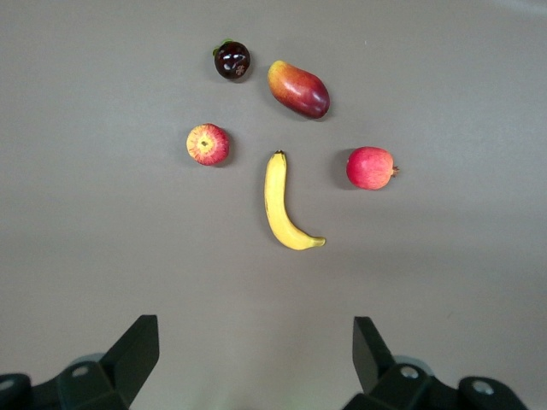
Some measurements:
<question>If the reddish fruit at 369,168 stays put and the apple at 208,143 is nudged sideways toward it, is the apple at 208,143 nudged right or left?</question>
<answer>right</answer>
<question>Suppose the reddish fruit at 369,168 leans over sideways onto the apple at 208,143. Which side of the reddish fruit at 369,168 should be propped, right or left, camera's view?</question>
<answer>left</answer>
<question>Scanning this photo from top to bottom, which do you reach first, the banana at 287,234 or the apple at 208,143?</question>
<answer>the apple</answer>
